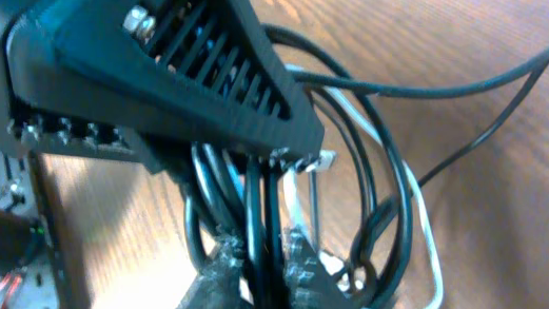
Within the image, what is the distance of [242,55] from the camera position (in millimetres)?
96

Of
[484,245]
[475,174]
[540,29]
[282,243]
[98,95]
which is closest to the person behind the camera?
[98,95]

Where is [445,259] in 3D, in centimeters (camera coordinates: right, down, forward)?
(12.8, 7.9, 26.7)

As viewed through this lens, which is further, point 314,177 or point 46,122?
point 314,177

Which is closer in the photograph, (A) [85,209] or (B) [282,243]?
(B) [282,243]

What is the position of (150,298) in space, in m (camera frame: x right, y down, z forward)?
(-0.115, 0.133, 0.312)

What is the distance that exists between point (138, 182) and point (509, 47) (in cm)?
40.7

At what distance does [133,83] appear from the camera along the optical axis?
6.4cm

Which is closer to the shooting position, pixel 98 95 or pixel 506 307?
pixel 98 95

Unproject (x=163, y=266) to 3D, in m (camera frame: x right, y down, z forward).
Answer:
(-0.106, 0.107, 0.324)

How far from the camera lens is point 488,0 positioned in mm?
374

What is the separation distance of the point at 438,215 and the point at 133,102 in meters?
0.275

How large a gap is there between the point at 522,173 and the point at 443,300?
12.0cm

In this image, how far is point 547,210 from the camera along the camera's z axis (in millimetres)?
265

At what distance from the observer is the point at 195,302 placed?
0.066m

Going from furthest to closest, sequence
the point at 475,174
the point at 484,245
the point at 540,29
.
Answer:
the point at 540,29
the point at 475,174
the point at 484,245

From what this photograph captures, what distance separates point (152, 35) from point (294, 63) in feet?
1.124

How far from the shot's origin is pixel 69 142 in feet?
0.275

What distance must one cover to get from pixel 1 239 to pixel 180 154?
1.089 feet

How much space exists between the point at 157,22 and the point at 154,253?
301 millimetres

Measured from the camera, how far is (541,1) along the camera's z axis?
35.5cm

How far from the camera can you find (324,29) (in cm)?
41.9

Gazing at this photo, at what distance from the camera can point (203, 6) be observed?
0.089 meters
